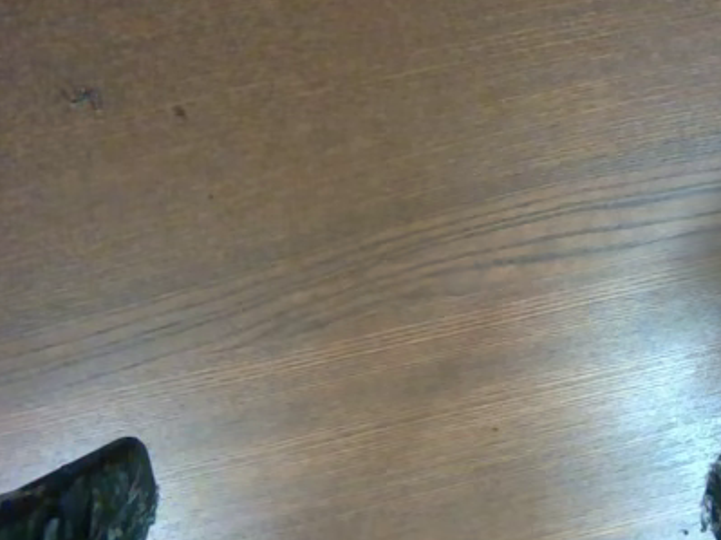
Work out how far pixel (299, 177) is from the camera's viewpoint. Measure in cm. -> Around 27.7 centimetres
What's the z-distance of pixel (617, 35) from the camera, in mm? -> Around 252 millimetres
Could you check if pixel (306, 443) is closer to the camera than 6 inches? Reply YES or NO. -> NO
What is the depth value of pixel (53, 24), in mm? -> Around 263 millimetres
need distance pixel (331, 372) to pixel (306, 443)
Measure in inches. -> Around 1.7 inches
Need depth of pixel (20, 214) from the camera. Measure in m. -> Around 0.286 metres
